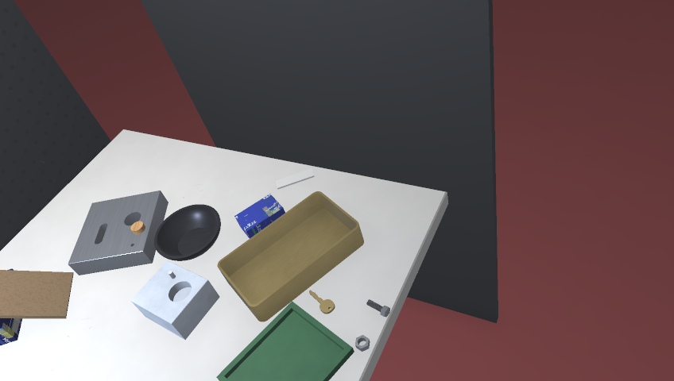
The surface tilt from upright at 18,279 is 58°.
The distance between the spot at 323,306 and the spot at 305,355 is 0.071m.
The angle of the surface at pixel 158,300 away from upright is 90°.
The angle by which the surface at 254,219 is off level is 1°.
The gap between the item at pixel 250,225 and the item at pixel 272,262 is 0.021m.
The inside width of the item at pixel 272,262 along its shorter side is 0.099m.
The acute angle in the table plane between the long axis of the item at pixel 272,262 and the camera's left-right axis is 38°.
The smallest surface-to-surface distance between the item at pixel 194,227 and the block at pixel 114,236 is 0.013m.
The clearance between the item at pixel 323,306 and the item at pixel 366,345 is 0.057m.
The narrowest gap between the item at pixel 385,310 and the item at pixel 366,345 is 0.035m.
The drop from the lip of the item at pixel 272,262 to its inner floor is 0.036m.
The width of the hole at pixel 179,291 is 0.033m.
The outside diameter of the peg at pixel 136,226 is 0.020m.
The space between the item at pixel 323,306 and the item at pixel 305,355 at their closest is 0.016m.
